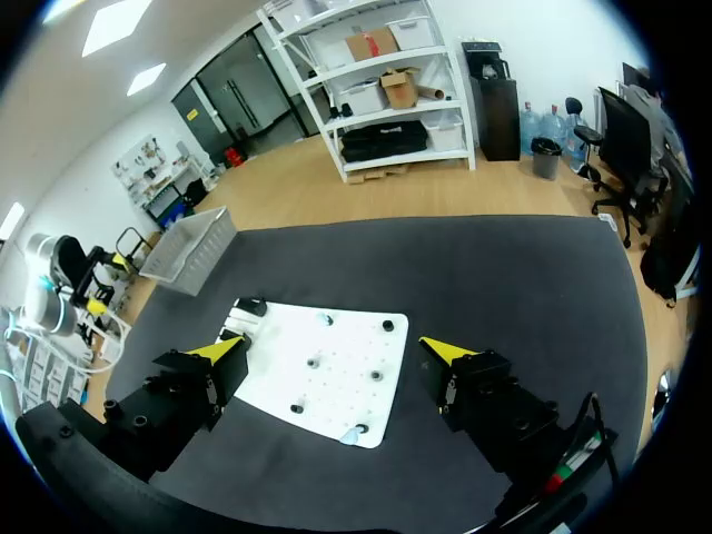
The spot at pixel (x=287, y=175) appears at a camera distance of 267.5 centimetres.
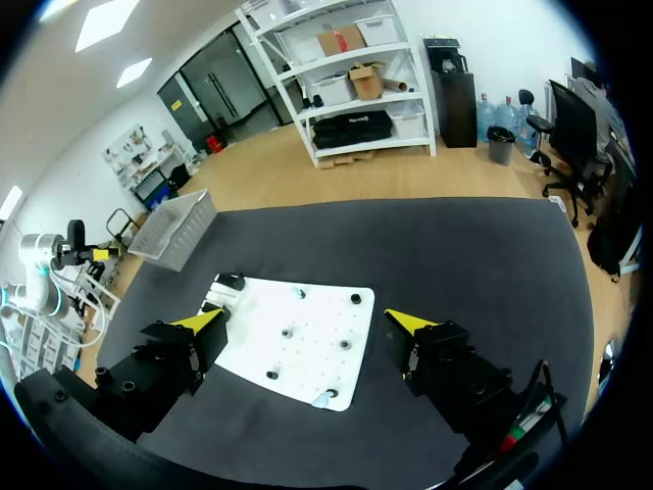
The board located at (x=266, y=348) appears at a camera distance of 26.4 centimetres.
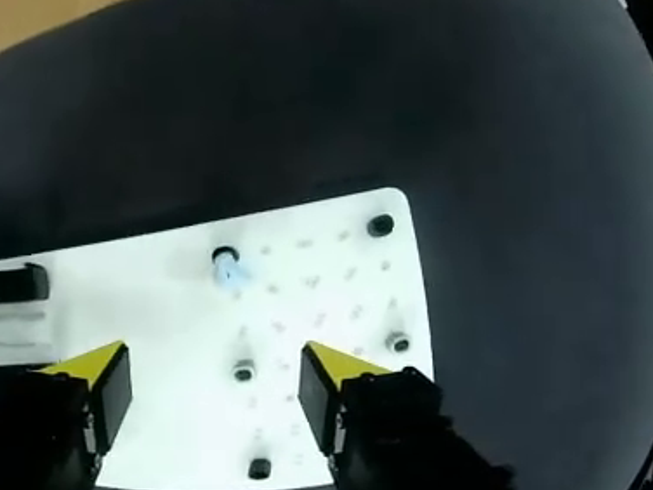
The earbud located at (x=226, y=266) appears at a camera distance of 18.0 centimetres.
